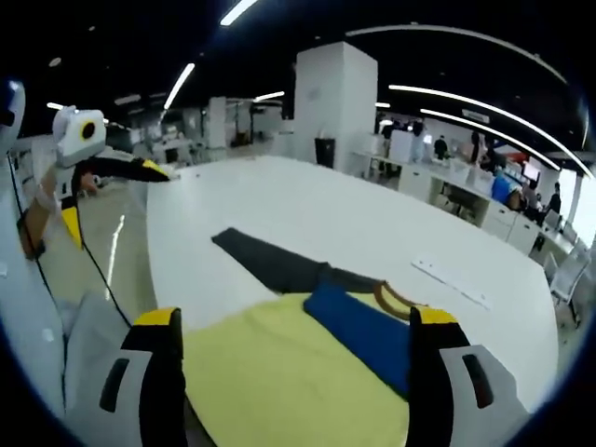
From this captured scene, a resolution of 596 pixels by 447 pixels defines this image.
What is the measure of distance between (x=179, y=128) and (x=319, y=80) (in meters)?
4.556

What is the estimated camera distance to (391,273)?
43.9 centimetres

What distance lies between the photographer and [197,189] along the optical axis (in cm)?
94.3

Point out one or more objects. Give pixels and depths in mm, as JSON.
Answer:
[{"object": "white pillar", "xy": [336, 102], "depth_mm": 2445}, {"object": "thin white strip", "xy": [447, 279], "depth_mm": 400}]

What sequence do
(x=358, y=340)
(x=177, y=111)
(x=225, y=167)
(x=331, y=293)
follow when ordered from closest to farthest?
(x=358, y=340), (x=331, y=293), (x=225, y=167), (x=177, y=111)

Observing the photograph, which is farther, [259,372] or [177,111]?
[177,111]

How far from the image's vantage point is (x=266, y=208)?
0.752 meters

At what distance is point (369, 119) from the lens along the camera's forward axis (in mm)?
2836

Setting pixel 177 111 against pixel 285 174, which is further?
pixel 177 111

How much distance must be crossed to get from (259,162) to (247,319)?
4.668 ft

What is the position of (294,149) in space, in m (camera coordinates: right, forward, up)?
(0.007, 3.351, 1.329)

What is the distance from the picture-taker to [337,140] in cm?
266.1

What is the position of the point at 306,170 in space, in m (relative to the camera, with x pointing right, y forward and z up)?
(0.086, 1.322, 0.365)

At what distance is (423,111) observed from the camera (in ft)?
14.078

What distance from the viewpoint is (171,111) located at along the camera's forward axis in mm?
4427

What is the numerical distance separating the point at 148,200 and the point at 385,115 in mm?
6294

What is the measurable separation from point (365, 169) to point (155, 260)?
330.9 cm

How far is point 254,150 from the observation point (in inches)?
220.21
